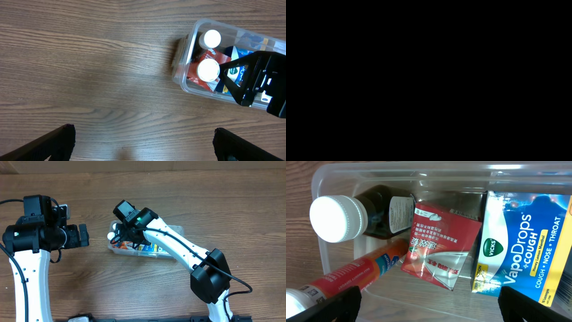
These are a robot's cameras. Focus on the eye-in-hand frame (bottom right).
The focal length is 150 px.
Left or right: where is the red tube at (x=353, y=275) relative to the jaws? Left
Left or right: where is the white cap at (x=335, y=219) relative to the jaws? Left
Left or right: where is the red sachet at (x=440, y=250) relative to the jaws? Right
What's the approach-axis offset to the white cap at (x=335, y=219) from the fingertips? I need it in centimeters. 1.2 cm
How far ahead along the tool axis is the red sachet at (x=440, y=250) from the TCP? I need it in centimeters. 6.6 cm
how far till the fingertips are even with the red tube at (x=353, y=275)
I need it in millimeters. 22 mm
